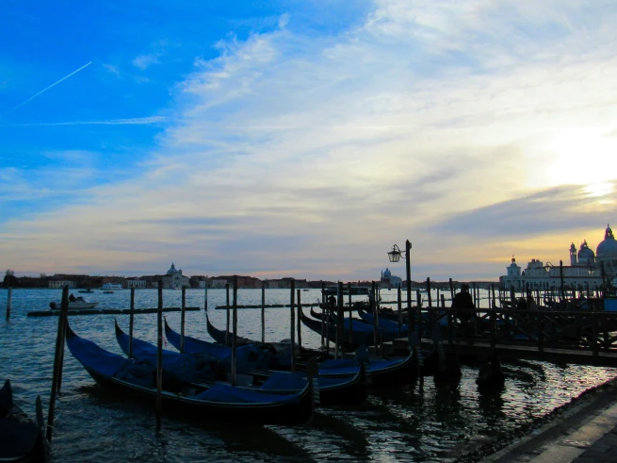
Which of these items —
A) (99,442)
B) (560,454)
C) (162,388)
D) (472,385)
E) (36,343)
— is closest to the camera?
(560,454)

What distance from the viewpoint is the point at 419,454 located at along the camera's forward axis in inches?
308

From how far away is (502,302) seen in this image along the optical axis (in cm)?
2183

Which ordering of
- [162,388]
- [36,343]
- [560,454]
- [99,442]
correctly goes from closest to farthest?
[560,454] < [99,442] < [162,388] < [36,343]

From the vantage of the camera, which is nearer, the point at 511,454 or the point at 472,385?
the point at 511,454

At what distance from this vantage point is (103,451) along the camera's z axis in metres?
8.37

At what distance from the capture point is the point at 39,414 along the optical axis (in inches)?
250

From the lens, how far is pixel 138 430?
9448 millimetres

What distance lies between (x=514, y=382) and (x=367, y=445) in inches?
253

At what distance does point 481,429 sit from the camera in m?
9.04

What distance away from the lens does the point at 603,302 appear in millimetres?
23121

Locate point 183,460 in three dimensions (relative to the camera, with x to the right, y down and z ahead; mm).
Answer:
(-1851, 3382, 7849)

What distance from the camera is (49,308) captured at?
57.0 m

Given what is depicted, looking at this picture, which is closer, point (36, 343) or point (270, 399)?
point (270, 399)

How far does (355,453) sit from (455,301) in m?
6.31

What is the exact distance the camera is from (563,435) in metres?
6.04

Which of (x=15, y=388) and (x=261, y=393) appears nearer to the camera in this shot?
(x=261, y=393)

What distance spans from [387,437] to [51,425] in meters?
5.16

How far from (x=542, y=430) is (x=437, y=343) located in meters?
6.26

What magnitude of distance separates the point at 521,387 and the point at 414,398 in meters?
2.82

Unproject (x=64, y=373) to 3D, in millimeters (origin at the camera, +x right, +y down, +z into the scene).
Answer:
(-6899, 4026, 14961)

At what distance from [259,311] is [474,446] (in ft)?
188

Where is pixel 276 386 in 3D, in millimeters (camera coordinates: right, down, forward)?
(-585, 2824, 9689)
